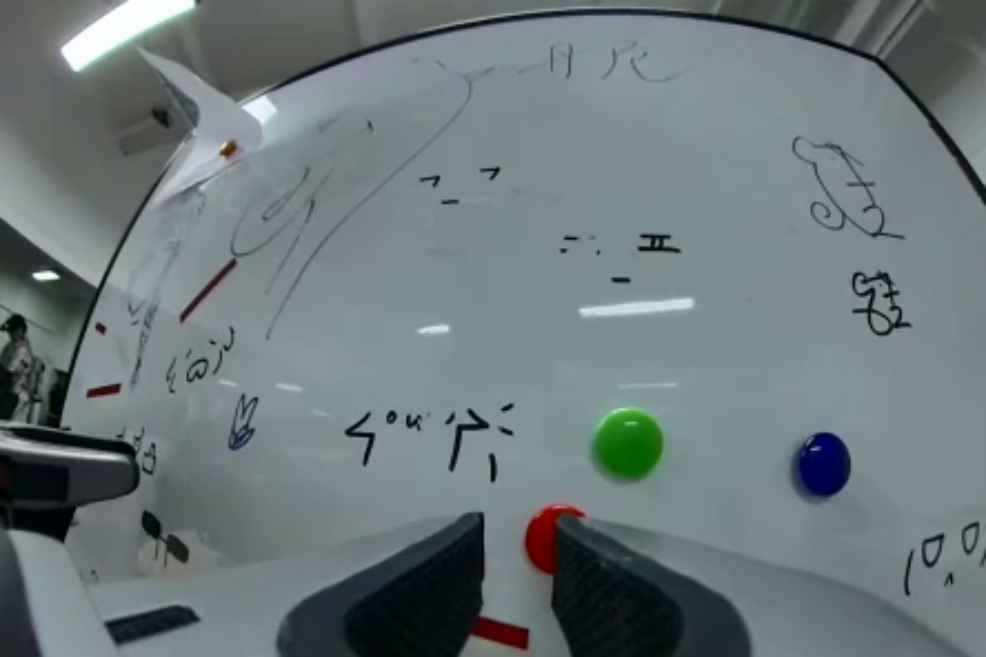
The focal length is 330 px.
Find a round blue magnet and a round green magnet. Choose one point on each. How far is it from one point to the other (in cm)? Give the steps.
Round blue magnet: at (820, 467), depth ≈ 11.7 cm
Round green magnet: at (627, 445), depth ≈ 13.6 cm
Gap across the image ≈ 9.0 cm
Depth gap = 13.6 - 11.7 = 1.9 cm
Total distance = √(gap across the image² + depth gap²) = √(9.0² + 1.9²) = 9.2 cm
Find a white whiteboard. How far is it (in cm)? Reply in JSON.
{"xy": [749, 176], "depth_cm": 18.5}
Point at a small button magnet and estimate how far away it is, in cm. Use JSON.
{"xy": [545, 533], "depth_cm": 13.5}
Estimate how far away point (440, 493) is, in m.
0.147
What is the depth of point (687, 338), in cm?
15.5
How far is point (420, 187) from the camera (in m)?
0.223
